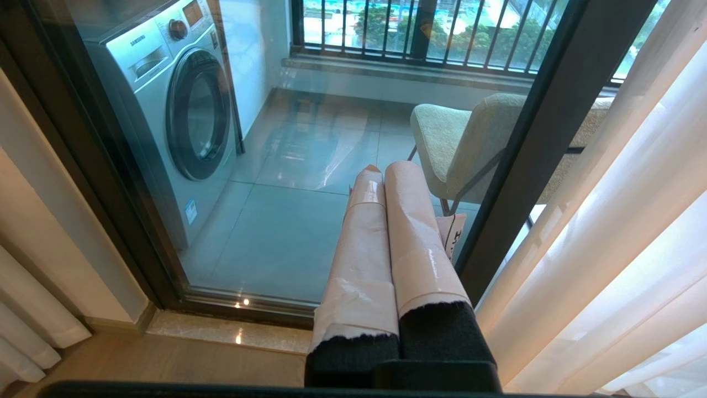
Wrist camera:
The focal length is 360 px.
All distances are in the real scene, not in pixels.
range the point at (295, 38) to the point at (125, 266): 86 centimetres
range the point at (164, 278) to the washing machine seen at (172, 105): 61 centimetres
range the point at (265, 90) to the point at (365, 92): 20 centimetres
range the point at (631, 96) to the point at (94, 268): 121 centimetres
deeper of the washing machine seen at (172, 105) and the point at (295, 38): the washing machine seen at (172, 105)
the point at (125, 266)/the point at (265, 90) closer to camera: the point at (265, 90)
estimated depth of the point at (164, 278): 110 centimetres
